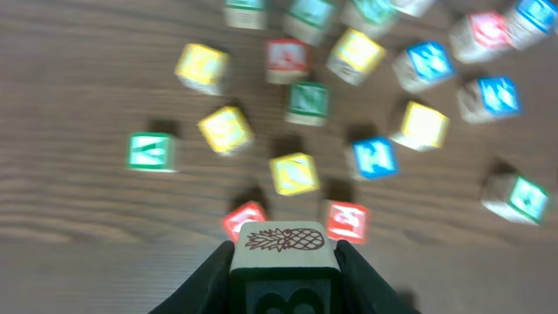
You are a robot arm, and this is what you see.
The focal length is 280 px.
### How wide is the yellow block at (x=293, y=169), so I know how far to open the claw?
Approx. 3.5 centimeters.

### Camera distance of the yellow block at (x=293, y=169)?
Approx. 23.4 centimeters.

